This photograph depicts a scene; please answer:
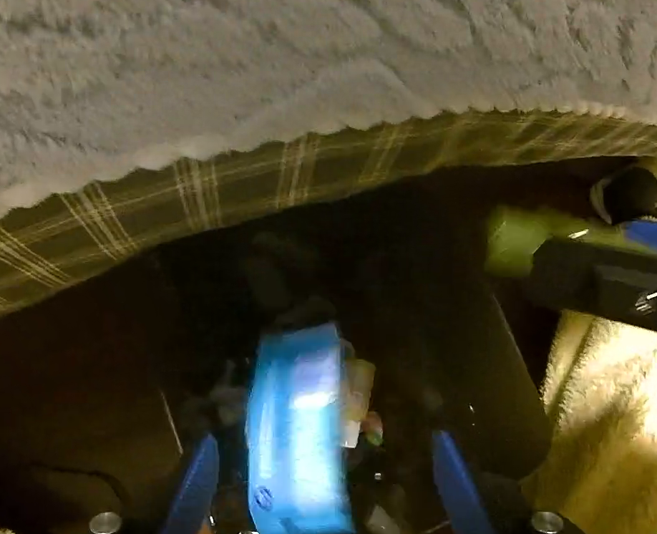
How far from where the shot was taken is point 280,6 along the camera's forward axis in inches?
3.44

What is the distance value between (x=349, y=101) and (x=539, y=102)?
0.09 metres

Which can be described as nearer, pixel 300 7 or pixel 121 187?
pixel 300 7

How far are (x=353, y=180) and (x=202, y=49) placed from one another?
0.390ft

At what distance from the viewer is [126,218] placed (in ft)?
0.50

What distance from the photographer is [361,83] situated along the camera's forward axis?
4.75 inches

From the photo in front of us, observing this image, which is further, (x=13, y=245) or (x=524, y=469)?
(x=524, y=469)

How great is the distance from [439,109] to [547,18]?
0.170 ft

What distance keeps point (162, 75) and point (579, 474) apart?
346 mm

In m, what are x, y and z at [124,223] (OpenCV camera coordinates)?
(-0.077, -0.018, 0.156)

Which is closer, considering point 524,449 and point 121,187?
point 121,187

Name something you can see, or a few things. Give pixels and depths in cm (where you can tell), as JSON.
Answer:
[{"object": "blue snack wrapper", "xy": [300, 438]}, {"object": "grey-white fleece blanket", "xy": [258, 23], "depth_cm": 9.0}]

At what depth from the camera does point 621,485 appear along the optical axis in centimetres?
22.7

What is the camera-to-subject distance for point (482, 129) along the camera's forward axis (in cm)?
18.2

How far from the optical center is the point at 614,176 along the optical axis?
0.61 meters

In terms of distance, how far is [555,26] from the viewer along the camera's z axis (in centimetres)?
11.7

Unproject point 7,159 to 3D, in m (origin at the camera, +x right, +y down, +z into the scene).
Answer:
(-0.078, -0.029, 0.085)

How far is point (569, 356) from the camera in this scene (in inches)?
15.70
